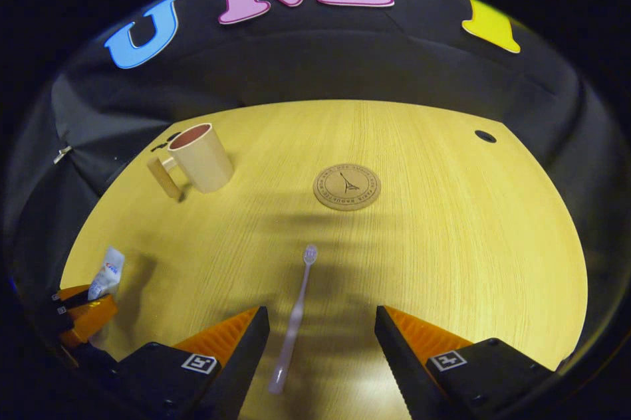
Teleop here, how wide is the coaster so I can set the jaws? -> 0.092 meters
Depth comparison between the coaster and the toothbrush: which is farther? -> the coaster
